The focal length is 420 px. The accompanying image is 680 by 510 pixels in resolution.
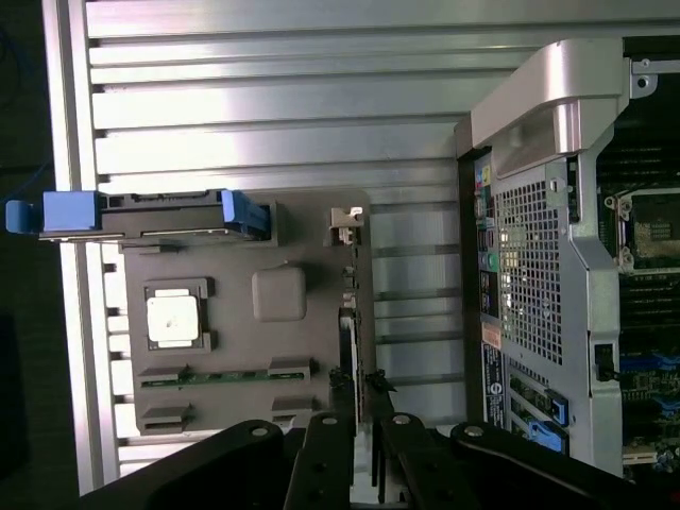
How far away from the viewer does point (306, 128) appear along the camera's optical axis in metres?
0.37

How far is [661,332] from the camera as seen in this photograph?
0.37 metres

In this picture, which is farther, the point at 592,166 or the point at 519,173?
the point at 519,173

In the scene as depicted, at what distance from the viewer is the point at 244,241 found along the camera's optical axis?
0.33 metres

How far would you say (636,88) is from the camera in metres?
0.22

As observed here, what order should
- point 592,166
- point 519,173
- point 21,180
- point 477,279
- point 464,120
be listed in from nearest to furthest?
point 592,166
point 519,173
point 464,120
point 477,279
point 21,180

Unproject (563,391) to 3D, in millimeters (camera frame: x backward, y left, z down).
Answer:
(-243, -131, 77)

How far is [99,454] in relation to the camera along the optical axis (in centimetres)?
37.7

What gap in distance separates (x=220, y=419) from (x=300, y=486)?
0.33 metres

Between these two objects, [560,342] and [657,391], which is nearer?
[560,342]

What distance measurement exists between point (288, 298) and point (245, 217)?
53 millimetres

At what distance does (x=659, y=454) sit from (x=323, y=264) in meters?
0.35

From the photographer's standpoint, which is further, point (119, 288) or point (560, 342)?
point (119, 288)

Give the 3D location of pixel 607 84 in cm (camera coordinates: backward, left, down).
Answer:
(-21.3, -13.8, -9.1)

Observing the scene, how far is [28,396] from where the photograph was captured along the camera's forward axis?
1.23 metres

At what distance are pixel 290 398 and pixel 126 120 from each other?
0.29 meters

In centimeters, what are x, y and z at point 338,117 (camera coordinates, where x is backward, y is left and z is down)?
(-37.2, 0.1, -12.7)

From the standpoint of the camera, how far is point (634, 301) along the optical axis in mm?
369

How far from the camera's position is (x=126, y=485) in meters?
0.08

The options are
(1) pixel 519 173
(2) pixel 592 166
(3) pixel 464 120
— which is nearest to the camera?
(2) pixel 592 166

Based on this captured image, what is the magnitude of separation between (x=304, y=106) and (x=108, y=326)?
0.26 m

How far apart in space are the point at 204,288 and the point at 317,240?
0.10 meters

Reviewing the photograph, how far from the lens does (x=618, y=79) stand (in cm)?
21.3
